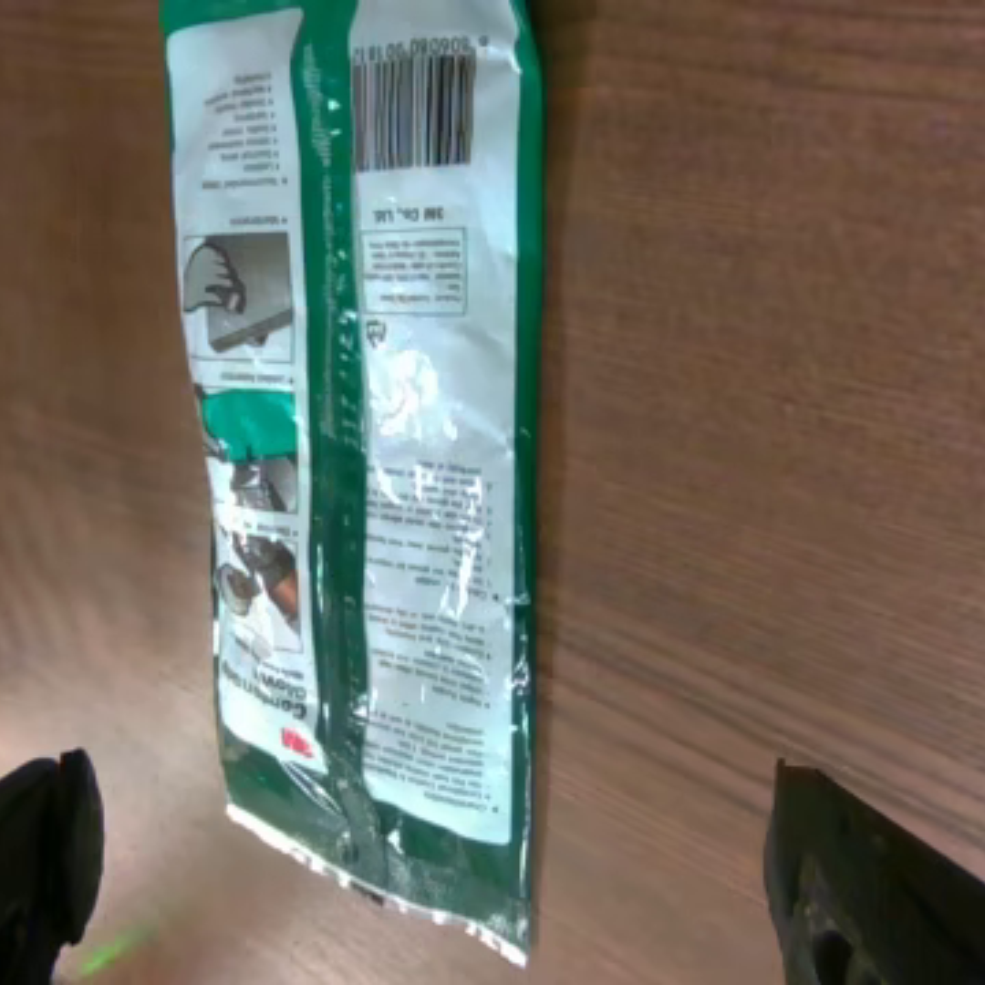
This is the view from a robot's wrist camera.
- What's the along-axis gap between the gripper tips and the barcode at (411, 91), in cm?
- About 18.3 centimeters
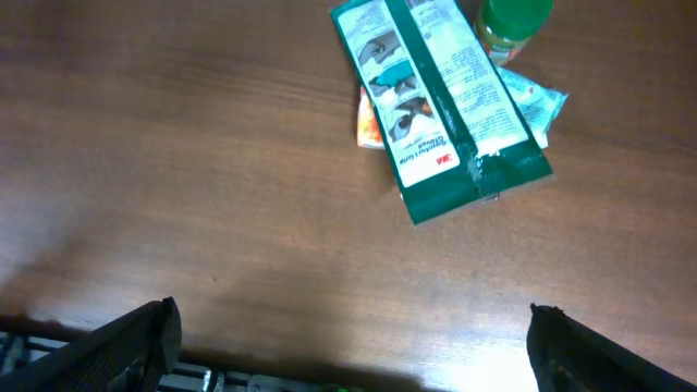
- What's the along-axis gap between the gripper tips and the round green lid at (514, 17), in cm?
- About 33.2 centimeters
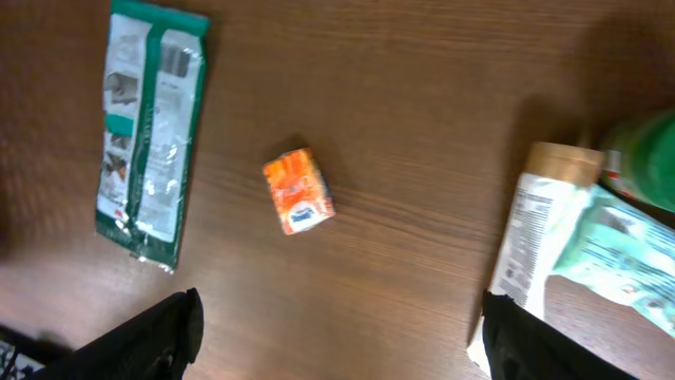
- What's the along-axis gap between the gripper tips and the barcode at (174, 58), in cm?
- About 32.3 centimeters
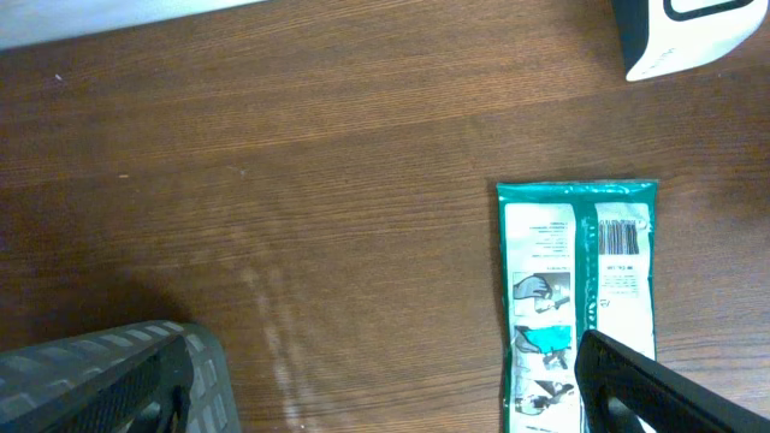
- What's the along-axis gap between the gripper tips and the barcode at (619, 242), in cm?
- About 23.1 centimeters
